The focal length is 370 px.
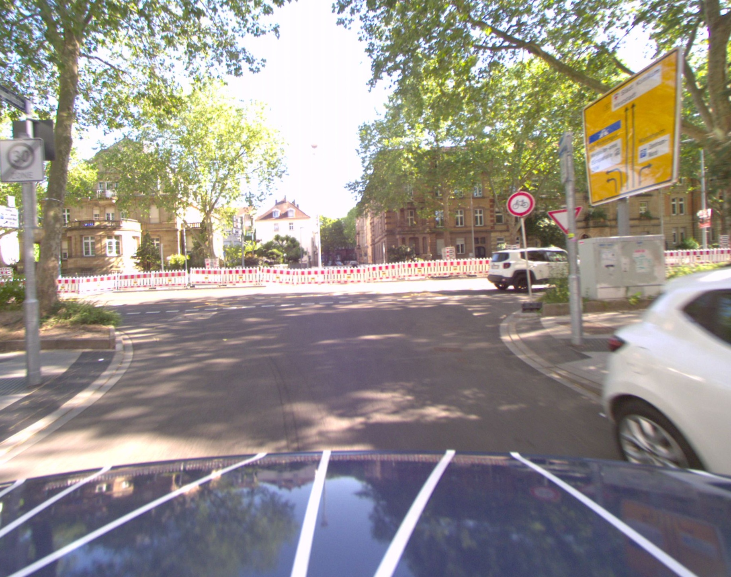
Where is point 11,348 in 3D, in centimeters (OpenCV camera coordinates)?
(-697, 119, 658)

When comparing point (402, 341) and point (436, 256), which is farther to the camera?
point (436, 256)

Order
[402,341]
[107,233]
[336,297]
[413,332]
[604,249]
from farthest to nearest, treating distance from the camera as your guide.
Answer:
[107,233] > [336,297] > [604,249] > [413,332] > [402,341]

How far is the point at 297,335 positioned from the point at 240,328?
6.57ft

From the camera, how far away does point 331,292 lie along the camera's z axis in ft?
58.5

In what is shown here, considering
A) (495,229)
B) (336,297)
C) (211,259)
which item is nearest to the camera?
(336,297)

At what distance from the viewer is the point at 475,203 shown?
47695 millimetres

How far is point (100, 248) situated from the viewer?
37.9 metres

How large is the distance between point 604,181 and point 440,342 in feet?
26.4

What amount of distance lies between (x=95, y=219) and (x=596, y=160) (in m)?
50.8

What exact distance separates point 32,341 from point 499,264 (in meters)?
14.1

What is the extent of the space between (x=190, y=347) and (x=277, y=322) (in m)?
2.93

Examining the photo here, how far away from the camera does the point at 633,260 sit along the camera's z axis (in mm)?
9140

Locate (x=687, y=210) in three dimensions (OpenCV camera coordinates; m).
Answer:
(41.25, -10.30, 51.58)

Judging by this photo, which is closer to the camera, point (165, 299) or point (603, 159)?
point (603, 159)

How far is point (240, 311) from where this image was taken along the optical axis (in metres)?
12.6

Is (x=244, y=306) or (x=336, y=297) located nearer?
(x=244, y=306)

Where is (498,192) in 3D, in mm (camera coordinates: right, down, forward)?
(16838, -12428, 48513)

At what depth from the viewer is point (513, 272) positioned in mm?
14382

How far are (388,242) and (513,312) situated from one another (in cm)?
3511

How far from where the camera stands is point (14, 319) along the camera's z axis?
29.8 ft

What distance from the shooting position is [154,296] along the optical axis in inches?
731

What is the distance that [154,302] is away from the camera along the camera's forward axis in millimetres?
16115
